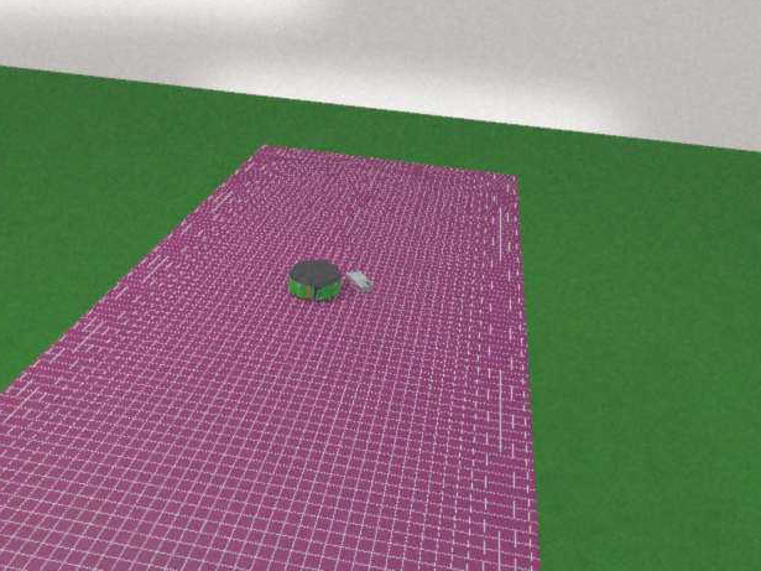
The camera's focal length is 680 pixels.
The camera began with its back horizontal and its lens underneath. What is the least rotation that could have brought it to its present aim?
61 degrees
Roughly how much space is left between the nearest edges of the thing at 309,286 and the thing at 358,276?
2.3 cm
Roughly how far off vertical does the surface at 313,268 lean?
90 degrees
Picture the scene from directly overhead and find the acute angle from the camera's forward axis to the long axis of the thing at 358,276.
31 degrees
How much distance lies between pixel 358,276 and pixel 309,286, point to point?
10.9 cm
